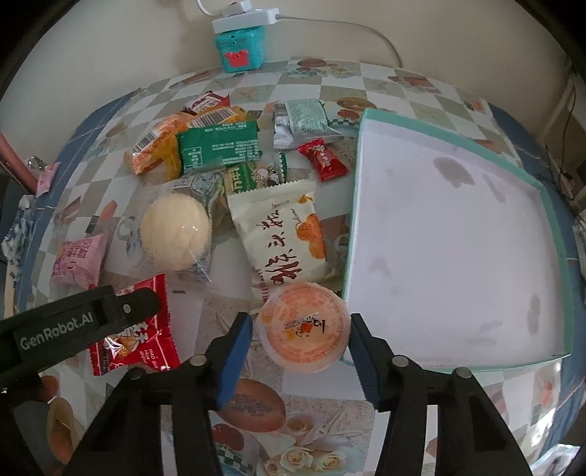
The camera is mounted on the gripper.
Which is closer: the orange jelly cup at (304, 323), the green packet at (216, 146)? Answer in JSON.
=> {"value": "orange jelly cup"}
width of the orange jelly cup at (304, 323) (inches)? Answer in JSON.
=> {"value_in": 1.9}
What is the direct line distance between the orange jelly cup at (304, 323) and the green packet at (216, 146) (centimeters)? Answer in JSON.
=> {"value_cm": 15.8}
